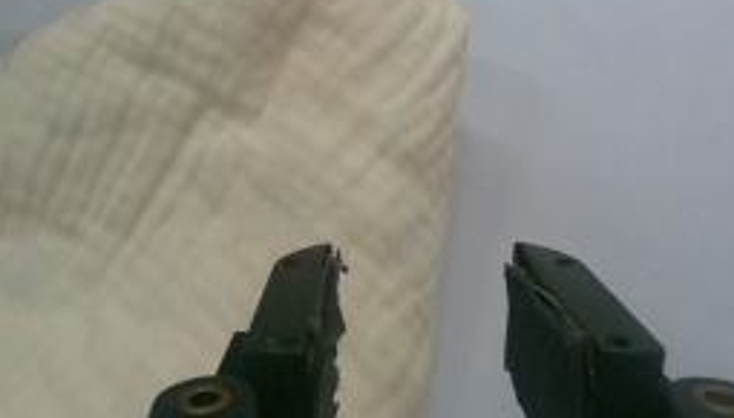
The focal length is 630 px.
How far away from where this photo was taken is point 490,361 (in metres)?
0.162

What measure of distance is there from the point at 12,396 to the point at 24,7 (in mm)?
206

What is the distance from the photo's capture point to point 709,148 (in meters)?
0.202

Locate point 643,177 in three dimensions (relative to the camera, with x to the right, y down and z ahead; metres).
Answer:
(0.087, -0.010, 0.197)

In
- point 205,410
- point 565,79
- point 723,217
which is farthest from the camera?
point 565,79

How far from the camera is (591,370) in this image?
0.071 m

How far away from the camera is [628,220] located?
7.36 inches

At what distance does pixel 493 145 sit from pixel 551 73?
0.044 m

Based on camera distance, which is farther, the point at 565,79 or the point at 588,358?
the point at 565,79

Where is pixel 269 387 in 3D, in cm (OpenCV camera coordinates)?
(-1.2, 2.2, 7.4)

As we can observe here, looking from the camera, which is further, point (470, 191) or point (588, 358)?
point (470, 191)

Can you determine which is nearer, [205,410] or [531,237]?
[205,410]

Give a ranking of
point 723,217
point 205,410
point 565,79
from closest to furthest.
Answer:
1. point 205,410
2. point 723,217
3. point 565,79

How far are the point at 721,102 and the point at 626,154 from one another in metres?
0.043

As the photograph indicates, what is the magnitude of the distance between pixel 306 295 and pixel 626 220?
0.130m

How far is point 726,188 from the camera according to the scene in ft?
0.627

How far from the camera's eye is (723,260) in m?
0.175

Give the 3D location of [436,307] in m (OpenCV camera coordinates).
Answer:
(0.019, 0.027, 0.174)

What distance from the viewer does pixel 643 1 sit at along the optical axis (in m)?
0.258

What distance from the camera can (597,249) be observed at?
0.595ft

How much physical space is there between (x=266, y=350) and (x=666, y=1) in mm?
246

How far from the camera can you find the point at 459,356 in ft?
0.536
